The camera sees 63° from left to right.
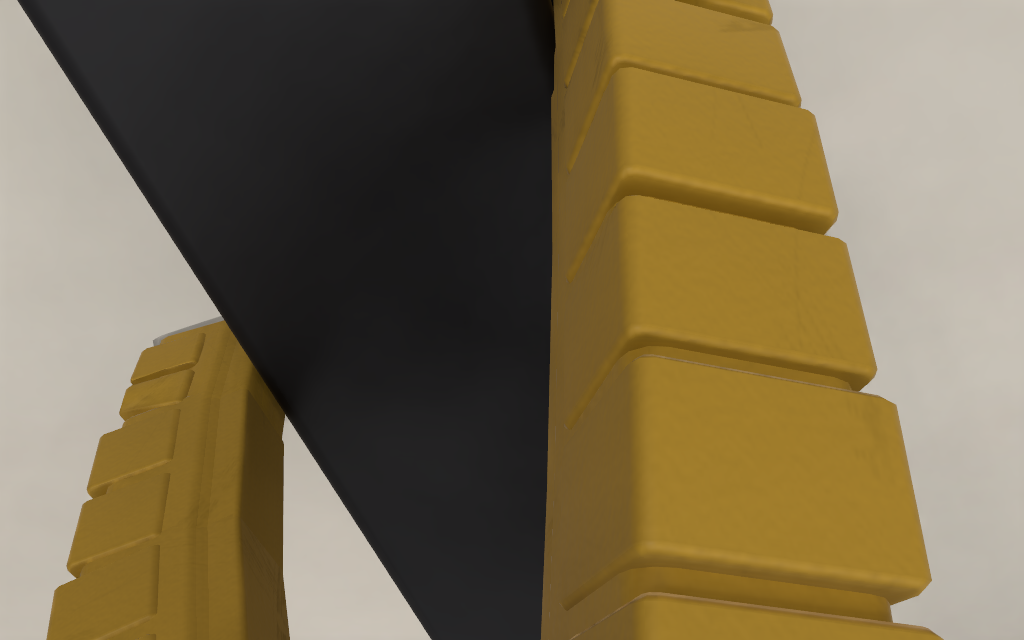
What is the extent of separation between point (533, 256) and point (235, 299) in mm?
44

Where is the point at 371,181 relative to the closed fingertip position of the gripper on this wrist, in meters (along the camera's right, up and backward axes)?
(-0.019, 0.012, 0.029)

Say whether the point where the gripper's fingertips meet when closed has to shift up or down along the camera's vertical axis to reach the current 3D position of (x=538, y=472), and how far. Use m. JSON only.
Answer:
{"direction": "down", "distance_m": 0.033}

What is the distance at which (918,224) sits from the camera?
219 millimetres

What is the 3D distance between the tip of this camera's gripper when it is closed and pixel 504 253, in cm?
2.1

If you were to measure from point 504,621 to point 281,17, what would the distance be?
0.132 meters

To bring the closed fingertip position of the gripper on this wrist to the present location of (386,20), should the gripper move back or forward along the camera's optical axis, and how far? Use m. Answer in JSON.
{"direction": "back", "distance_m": 0.042}

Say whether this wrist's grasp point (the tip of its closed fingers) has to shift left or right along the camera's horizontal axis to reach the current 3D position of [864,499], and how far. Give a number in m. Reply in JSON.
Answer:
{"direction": "right", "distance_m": 0.019}

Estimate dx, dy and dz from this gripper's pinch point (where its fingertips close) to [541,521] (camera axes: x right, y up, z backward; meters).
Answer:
(0.005, -0.044, -0.018)

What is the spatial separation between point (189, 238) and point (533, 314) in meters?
0.050

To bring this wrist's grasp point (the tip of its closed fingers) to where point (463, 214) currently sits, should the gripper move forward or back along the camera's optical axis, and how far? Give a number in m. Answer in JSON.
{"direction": "back", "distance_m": 0.025}

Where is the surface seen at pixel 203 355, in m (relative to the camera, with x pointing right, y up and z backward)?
(-0.050, -0.006, -0.137)

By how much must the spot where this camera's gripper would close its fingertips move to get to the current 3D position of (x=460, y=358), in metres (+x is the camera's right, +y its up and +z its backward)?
(-0.009, -0.012, 0.009)

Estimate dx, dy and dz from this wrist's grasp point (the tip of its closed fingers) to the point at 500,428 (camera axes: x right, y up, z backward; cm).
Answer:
(-0.3, -2.5, -0.1)

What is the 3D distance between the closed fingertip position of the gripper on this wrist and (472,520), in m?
0.048

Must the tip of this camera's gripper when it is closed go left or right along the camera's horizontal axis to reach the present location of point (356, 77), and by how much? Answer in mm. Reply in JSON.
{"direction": "left", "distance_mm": 20}

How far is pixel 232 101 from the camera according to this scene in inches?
4.09

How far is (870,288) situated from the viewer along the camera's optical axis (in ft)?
0.760

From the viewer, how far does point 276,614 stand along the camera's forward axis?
0.106 meters

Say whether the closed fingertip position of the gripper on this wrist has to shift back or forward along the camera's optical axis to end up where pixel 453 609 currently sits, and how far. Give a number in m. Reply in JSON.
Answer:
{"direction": "forward", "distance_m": 0.034}
